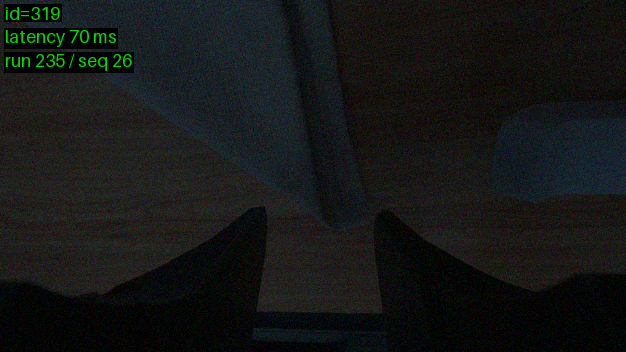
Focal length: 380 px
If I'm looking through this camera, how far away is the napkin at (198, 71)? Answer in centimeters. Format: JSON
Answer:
{"estimate_cm": 14.7}
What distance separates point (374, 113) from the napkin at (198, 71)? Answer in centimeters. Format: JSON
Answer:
{"estimate_cm": 7.1}
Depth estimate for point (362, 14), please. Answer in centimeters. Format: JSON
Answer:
{"estimate_cm": 13.1}
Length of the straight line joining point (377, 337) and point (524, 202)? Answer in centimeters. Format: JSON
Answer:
{"estimate_cm": 12.0}
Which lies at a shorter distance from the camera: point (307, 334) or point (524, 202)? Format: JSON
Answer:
{"estimate": "point (524, 202)"}
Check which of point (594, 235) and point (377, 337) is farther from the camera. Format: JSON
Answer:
{"estimate": "point (377, 337)"}
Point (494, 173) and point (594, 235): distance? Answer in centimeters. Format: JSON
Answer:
{"estimate_cm": 7.5}
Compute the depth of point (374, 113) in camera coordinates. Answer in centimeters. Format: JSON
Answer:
{"estimate_cm": 14.9}
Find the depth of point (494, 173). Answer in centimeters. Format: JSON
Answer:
{"estimate_cm": 12.7}
